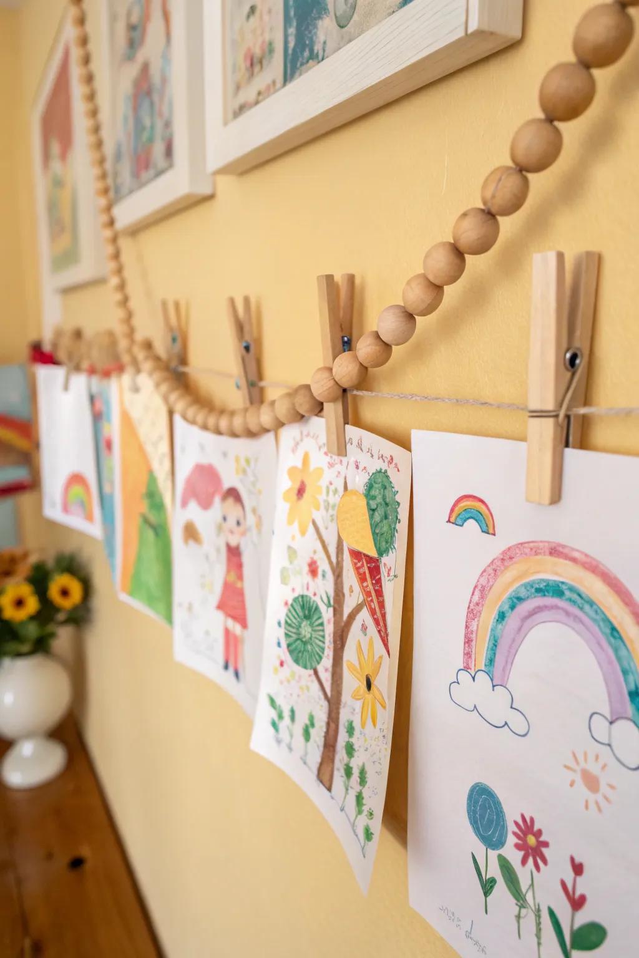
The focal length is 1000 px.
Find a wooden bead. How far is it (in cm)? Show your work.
Location: (566, 91)
Edge pixels: (547, 118), (585, 66)
Apparent span = sqrt((585 - 547)^2 + (118 - 66)^2) = 64 px
Actual span ≈ 1.7 cm
Depth = focal length * actual span / apparent span = 1000 * 1.7 / 64 = 26.6 cm
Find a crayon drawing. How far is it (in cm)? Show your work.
Location: (336, 625)
Edge pixels: (347, 430), (362, 886)
Apparent span = sqrt((362 - 347)^2 + (886 - 430)^2) = 456 px
Actual span ≈ 17.7 cm
Depth = focal length * actual span / apparent span = 1000 * 17.7 / 456 = 38.8 cm
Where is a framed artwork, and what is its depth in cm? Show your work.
Location: (63, 181)
Edge pixels: (49, 330), (63, 20)
Apparent span = sqrt((63 - 49)^2 + (330 - 20)^2) = 310 px
Actual span ≈ 25.8 cm
Depth = focal length * actual span / apparent span = 1000 * 25.8 / 310 = 83.2 cm
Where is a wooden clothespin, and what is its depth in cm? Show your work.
Location: (556, 367)
Edge pixels: (543, 505), (562, 254)
Apparent span = sqrt((562 - 543)^2 + (505 - 254)^2) = 252 px
Actual span ≈ 7.1 cm
Depth = focal length * actual span / apparent span = 1000 * 7.1 / 252 = 28.2 cm
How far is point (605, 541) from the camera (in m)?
0.278
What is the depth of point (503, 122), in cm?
30.8
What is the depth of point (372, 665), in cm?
36.7
